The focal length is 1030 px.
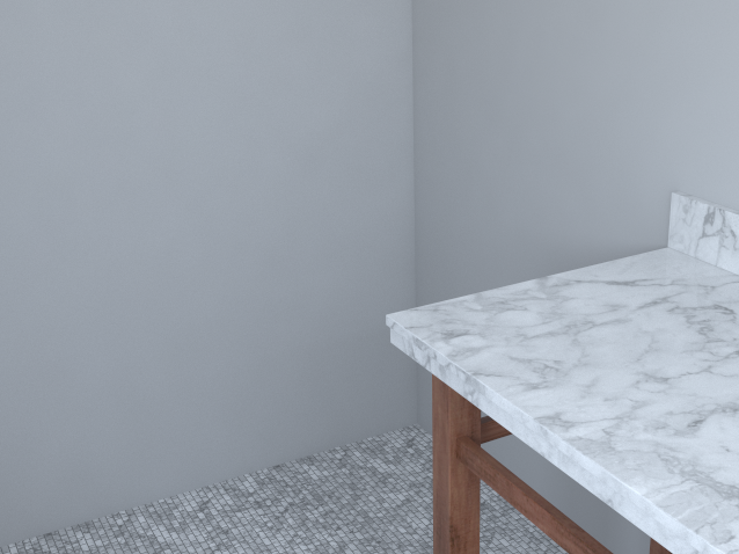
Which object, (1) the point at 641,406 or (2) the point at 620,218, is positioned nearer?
(1) the point at 641,406

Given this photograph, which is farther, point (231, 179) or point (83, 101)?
point (231, 179)

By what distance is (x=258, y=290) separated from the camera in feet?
8.93

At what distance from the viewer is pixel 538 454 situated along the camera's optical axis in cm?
256

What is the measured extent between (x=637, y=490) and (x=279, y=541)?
154 cm

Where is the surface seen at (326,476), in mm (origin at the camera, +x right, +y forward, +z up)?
(-120, 2863, -551)

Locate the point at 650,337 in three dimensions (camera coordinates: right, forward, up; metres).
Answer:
(0.43, 1.60, -0.09)

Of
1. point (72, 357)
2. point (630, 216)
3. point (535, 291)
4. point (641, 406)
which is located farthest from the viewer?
point (72, 357)

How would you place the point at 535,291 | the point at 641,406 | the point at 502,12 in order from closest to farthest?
the point at 641,406
the point at 535,291
the point at 502,12

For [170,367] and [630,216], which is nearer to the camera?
[630,216]

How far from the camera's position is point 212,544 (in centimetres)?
259

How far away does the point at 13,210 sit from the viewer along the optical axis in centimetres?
235

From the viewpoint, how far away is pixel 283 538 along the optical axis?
8.55ft

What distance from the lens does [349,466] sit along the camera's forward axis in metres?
2.91

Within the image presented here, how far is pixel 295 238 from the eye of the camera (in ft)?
8.94

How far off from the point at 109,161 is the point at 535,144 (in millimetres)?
998

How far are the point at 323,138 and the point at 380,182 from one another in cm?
22

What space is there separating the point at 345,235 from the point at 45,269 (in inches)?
31.3

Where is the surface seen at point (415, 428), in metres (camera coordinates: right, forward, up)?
(0.14, 3.10, -0.45)

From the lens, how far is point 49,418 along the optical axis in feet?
8.39

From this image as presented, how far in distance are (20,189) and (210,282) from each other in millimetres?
537

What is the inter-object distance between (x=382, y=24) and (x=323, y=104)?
0.26 m

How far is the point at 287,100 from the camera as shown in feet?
8.50
